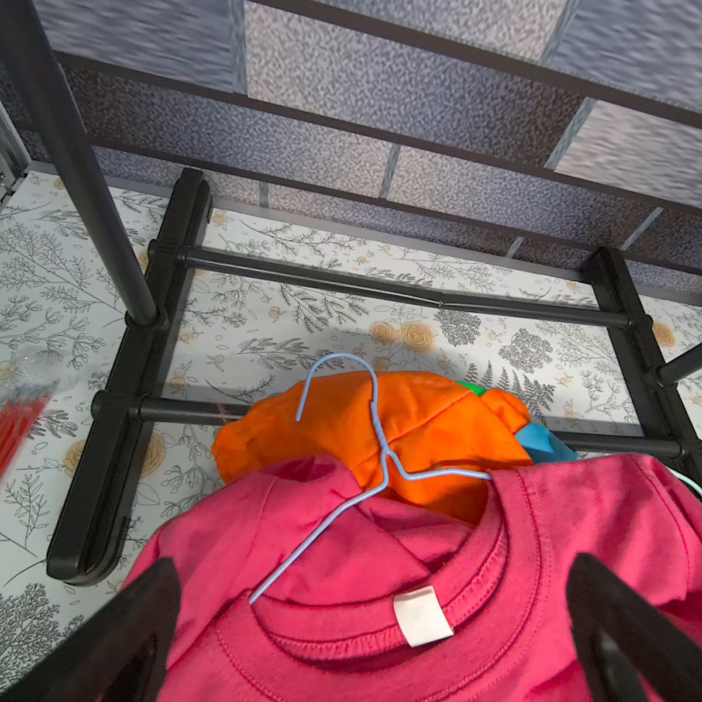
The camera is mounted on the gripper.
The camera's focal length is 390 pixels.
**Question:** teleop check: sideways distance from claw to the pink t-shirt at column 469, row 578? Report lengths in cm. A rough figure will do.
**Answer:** Best guess: 6 centimeters to the right.

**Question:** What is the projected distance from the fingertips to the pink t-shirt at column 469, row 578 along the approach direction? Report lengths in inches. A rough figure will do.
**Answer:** Roughly 3 inches ahead of the tips.

